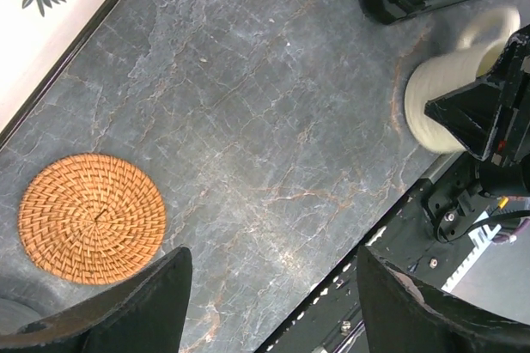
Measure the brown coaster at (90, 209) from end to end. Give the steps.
Real size ≈ 9.7 cm
Endpoints: (91, 154), (91, 283)
Apparent size = 283 - 154 = 129 px
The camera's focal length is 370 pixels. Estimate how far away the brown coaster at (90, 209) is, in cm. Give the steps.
Distance = focal length * real size / apparent size = 370 * 9.7 / 129 = 27.8 cm
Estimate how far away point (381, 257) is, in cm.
39.1
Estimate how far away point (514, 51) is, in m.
0.243
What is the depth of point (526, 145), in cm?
26.7
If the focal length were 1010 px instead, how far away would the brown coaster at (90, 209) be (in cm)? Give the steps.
Distance = focal length * real size / apparent size = 1010 * 9.7 / 129 = 75.9 cm
